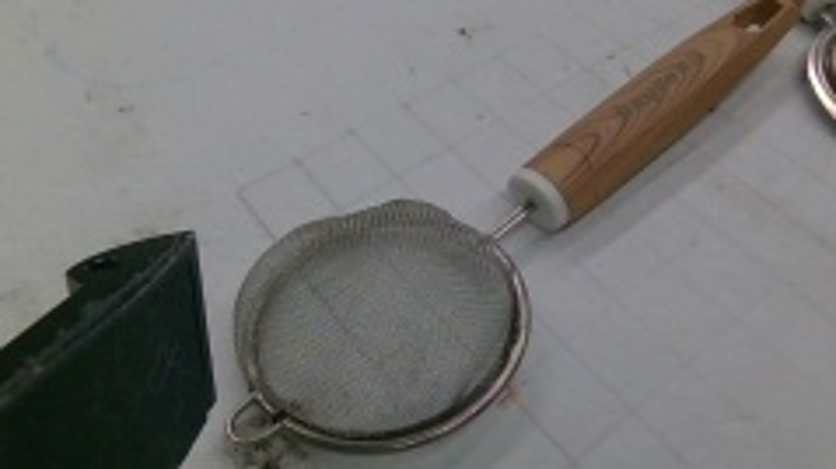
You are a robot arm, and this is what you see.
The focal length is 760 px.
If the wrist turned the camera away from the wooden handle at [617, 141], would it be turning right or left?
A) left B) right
A) left

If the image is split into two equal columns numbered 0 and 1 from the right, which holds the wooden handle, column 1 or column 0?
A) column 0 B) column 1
A) column 0

